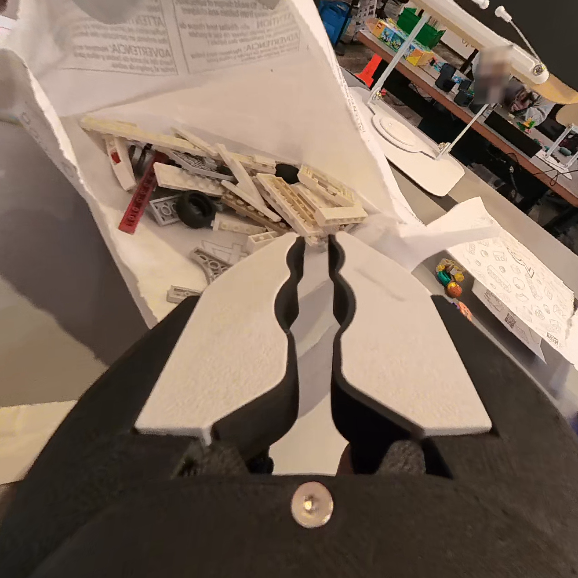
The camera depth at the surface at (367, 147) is 13.8 cm.
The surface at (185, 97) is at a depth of 15.6 cm.
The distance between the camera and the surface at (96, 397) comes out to 7.5 cm.
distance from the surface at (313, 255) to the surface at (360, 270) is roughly 5.3 cm
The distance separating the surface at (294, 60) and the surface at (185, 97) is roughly 5.3 cm.
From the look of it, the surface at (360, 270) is 10.3 cm from the camera.
